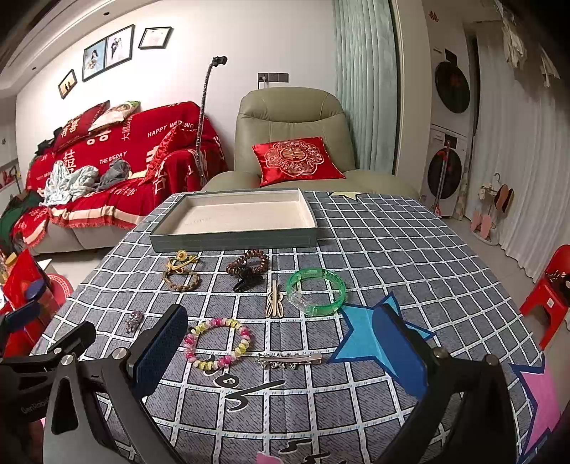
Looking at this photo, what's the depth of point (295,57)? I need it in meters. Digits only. 1.385
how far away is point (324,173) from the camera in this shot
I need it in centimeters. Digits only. 102.7
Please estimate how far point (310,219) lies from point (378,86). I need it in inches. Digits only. 46.0
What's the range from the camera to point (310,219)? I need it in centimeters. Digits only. 41.2
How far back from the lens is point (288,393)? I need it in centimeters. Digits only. 16.3
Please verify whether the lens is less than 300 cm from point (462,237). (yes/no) yes
